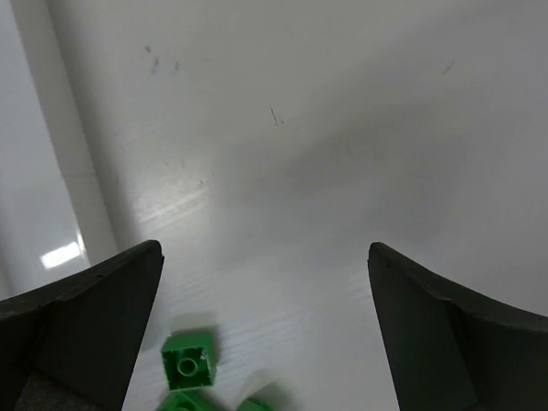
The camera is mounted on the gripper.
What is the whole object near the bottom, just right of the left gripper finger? A green toy brick
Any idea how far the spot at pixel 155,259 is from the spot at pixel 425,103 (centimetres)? Approximately 20.3 cm
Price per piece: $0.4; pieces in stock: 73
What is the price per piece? $0.4
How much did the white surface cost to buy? Can't tell from the photo
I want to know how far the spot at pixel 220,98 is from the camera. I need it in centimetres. Approximately 24.1 cm
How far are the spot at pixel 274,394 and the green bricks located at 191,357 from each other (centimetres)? Approximately 7.3 cm
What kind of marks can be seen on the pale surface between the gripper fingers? Small dark scuffs and scratches
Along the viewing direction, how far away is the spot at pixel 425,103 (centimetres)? Approximately 24.5 cm
